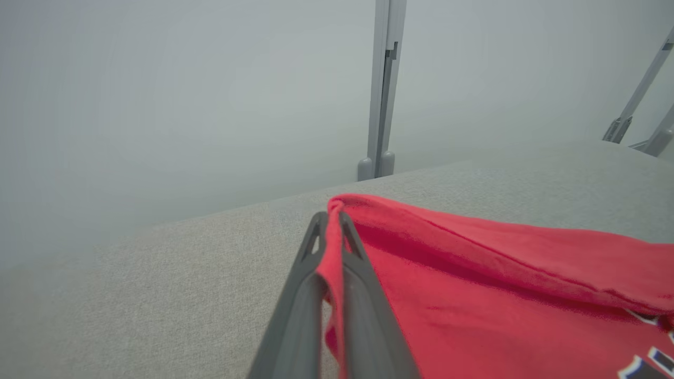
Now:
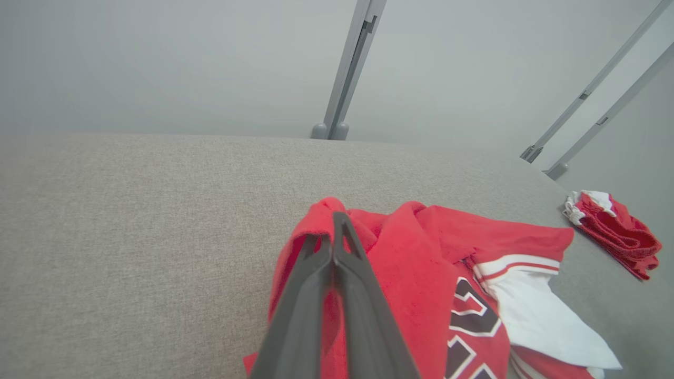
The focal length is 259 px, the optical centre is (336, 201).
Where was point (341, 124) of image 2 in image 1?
[386, 153]
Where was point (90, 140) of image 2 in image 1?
[158, 235]
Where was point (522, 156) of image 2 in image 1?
[606, 136]
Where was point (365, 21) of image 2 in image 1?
[387, 49]
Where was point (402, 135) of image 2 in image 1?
[454, 147]
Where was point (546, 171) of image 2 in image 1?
[644, 146]
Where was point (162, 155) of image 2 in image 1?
[217, 237]
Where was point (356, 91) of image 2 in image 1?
[394, 118]
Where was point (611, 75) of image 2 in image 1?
out of view
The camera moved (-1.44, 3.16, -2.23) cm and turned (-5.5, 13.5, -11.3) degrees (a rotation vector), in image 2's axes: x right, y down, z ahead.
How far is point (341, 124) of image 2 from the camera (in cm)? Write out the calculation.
In image 1: (386, 153)
Lens distortion: small
Corrected for the turn = (386, 153) rotated by (5.5, -13.5, 11.3) degrees = (336, 133)
Parallax in y = 133 − 124 = 9 px, too small to triangulate
Estimated depth ≈ 73.4 cm
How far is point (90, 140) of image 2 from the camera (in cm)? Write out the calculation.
In image 1: (158, 235)
Lens distortion: too large to triangulate
Estimated depth ≈ 27.7 cm
